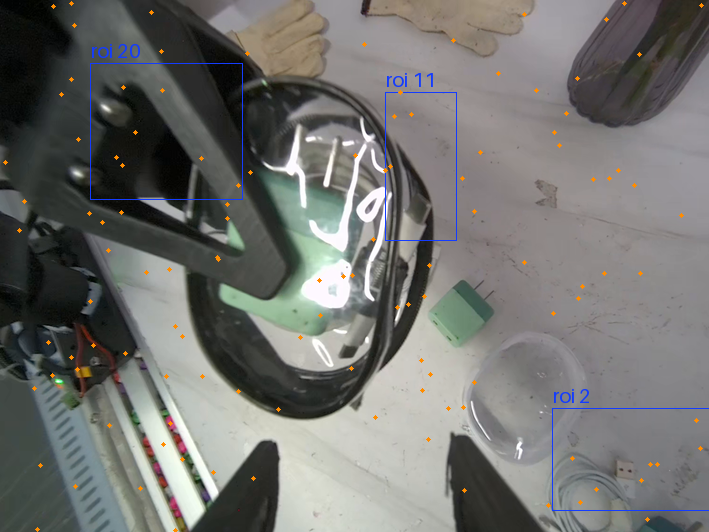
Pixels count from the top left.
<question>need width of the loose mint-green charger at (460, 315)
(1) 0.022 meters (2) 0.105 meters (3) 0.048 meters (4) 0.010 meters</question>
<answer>(3) 0.048 meters</answer>
